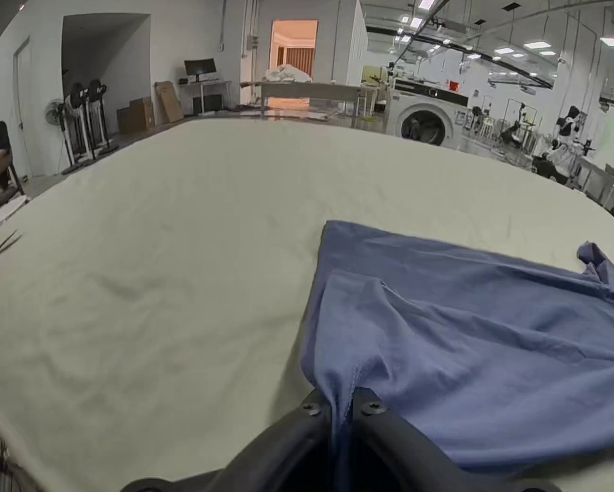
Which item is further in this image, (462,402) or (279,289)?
(279,289)

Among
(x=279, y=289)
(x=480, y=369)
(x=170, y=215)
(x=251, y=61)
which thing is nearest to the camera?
(x=480, y=369)

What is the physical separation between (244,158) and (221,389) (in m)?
0.52

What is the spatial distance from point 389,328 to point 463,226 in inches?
12.45

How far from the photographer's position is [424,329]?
0.514 ft

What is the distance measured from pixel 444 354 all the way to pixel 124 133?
6.15m

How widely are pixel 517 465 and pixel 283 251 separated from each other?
0.28 metres

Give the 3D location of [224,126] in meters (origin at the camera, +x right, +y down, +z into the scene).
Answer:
(-0.317, -0.453, 0.931)

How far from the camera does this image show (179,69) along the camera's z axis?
460.1 centimetres

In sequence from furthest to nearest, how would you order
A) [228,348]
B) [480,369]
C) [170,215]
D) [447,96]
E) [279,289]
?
[447,96] → [170,215] → [279,289] → [228,348] → [480,369]

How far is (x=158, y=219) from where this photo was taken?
35.3 centimetres

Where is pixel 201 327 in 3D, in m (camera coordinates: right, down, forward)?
(-0.092, 0.067, 0.212)

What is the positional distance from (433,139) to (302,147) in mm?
1741

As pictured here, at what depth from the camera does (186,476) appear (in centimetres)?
11.4

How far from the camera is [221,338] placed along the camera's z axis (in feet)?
0.67

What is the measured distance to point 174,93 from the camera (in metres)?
4.58

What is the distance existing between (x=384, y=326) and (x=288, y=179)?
377mm

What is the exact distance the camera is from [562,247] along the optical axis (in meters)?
0.36

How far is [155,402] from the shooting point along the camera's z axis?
154 mm

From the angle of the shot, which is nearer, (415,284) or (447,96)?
(415,284)

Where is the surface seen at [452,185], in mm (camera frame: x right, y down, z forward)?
(324, -145, 539)

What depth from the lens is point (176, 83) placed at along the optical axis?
15.398 ft

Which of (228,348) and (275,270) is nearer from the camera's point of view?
(228,348)
